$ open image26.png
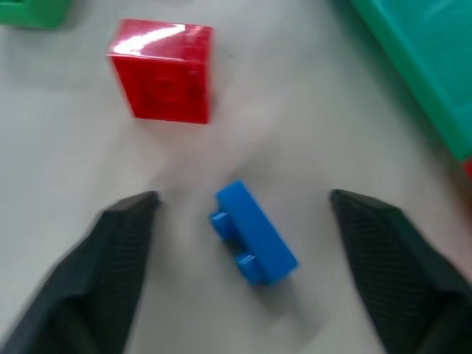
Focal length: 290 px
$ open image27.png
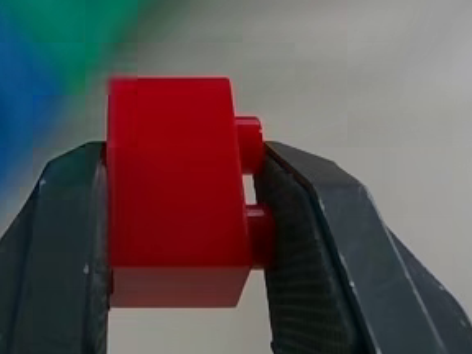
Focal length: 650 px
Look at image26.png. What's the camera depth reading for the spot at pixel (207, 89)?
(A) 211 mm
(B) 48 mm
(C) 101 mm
(C) 101 mm

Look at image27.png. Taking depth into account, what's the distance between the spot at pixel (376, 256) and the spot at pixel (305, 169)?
18 mm

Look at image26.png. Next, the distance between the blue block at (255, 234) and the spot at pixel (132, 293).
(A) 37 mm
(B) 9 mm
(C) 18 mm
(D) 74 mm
(A) 37 mm

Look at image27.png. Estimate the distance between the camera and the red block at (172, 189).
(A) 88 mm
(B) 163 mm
(A) 88 mm

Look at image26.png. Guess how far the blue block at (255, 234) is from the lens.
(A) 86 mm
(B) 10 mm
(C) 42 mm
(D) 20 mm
(A) 86 mm

